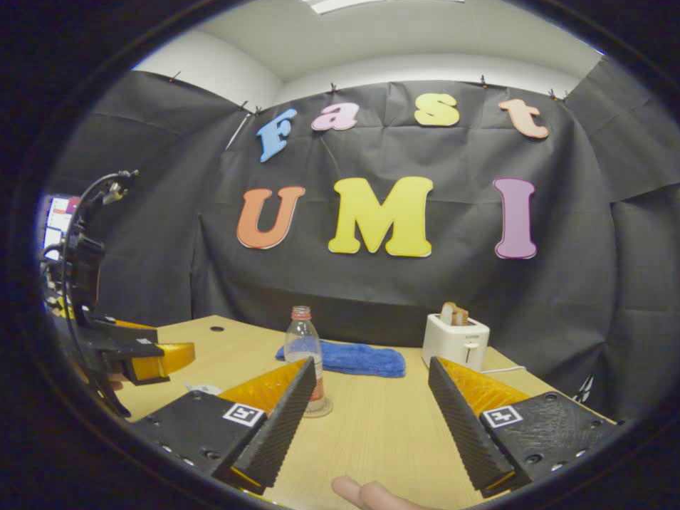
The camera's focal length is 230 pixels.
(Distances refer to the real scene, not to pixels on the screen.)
straight-line distance the point at x=495, y=169 to the point at x=292, y=355: 84.9 centimeters
range the point at x=317, y=337 to the point at x=406, y=330: 45.6 centimeters
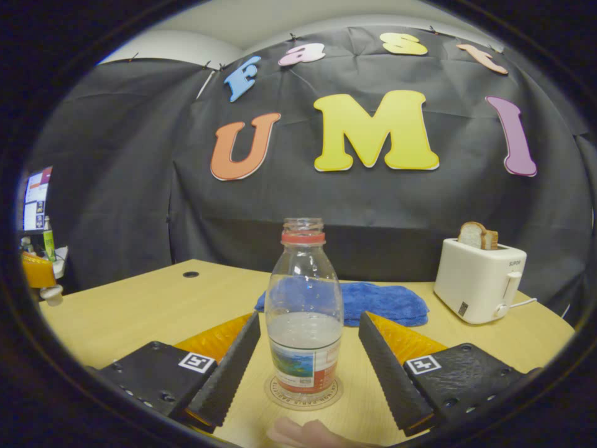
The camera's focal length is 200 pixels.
straight-line distance the point at x=304, y=177 to the point at x=348, y=223: 21.0 centimeters
range the point at x=301, y=351 to the point at x=290, y=185: 56.7 centimeters
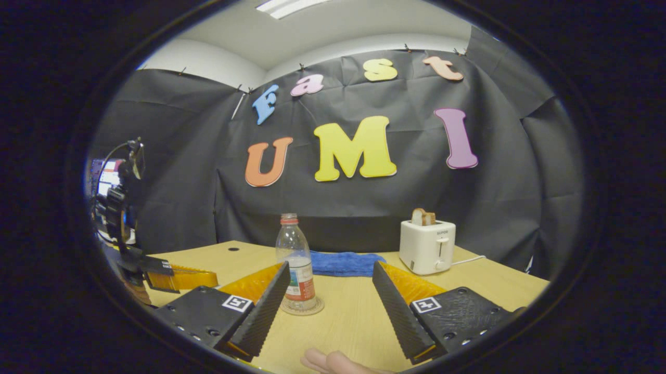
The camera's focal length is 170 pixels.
straight-line distance the point at x=258, y=123 to the point at x=221, y=148: 41.4 centimeters
range the point at x=303, y=276 to the point at x=455, y=109: 81.6 centimeters
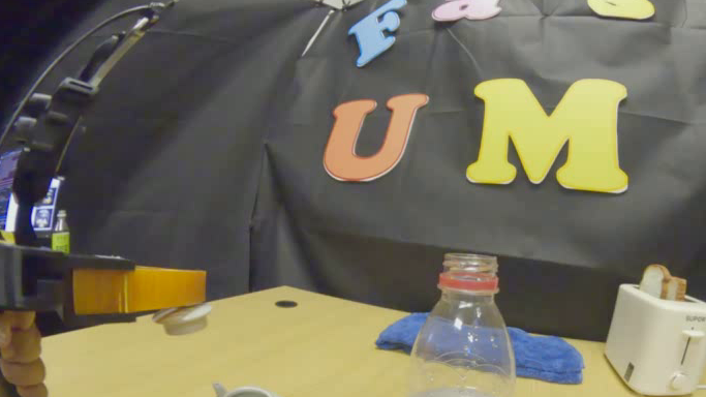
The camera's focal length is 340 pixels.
straight-line distance the point at x=385, y=98 to the point at x=685, y=142: 83.8 centimeters
range the point at x=326, y=302 to the point at x=512, y=30: 100.7 centimeters
